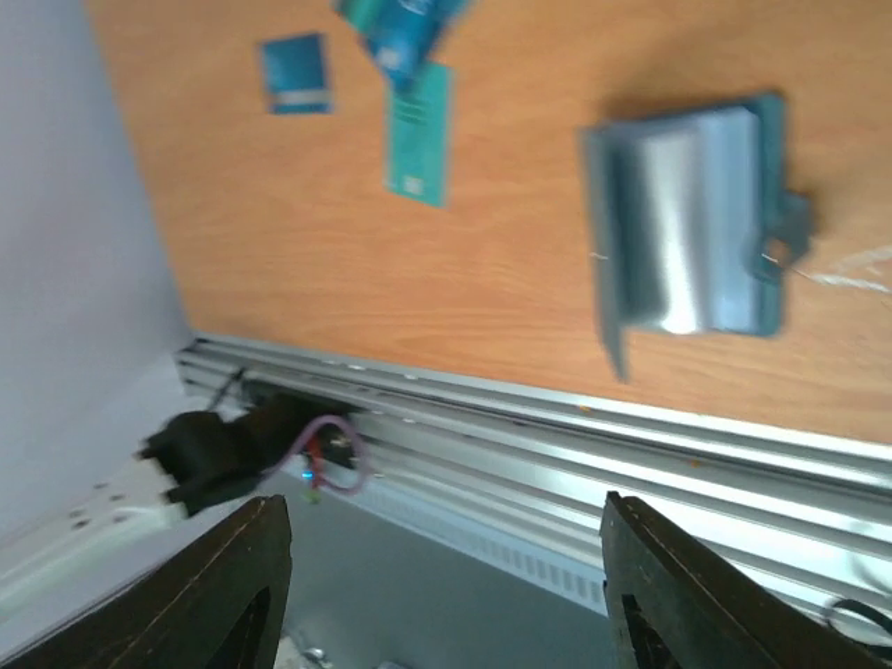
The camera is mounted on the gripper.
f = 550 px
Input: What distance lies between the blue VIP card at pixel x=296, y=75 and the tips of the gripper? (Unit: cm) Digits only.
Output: 40.7
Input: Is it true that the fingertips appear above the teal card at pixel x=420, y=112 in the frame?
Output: no
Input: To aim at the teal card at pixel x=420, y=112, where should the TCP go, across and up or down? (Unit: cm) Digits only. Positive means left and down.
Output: (+1.7, -4.6)
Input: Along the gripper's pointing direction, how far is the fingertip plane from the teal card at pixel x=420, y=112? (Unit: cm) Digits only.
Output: 29.9
